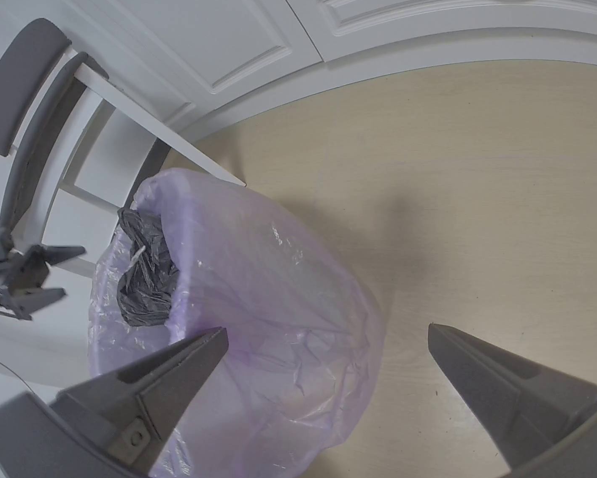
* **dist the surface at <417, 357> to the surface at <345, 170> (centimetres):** 31.1
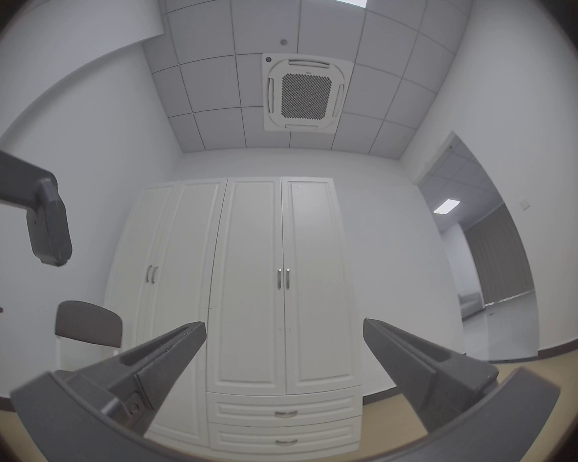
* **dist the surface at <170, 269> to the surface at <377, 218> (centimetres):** 201.1
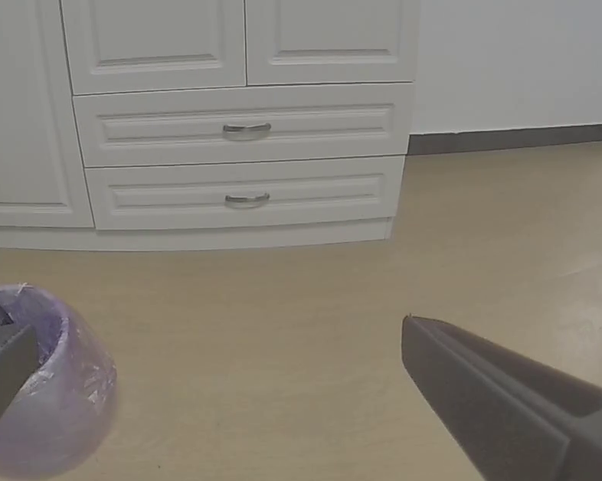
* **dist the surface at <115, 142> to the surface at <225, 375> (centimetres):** 56.1
